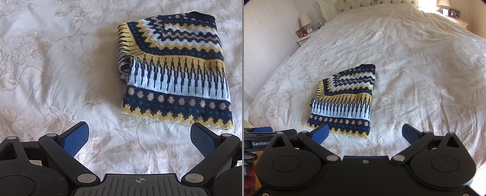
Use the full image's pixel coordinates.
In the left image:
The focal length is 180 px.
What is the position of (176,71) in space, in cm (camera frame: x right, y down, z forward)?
(9.3, -4.5, 29.7)

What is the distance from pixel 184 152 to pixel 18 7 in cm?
62.3

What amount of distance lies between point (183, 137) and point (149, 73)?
0.421 feet

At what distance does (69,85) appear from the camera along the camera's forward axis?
0.339 meters

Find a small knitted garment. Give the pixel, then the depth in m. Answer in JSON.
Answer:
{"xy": [173, 71], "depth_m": 0.295}

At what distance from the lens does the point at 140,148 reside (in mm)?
304

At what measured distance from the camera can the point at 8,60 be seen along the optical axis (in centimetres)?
37.0

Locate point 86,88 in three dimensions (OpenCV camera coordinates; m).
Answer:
(-0.063, -0.017, 0.335)

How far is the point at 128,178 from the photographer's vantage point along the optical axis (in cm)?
6.5

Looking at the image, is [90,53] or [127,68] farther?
[90,53]

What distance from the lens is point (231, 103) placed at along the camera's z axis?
29.8 cm

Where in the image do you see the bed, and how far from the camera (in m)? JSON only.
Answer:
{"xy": [69, 18], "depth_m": 0.447}

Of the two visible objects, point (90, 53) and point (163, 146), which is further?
point (90, 53)

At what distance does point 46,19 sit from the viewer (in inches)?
17.82

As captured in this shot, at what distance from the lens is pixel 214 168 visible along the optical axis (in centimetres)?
6.5

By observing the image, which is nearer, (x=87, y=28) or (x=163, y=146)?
(x=163, y=146)

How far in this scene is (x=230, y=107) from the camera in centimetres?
27.2

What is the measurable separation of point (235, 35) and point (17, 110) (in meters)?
0.543

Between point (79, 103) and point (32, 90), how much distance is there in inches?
4.53
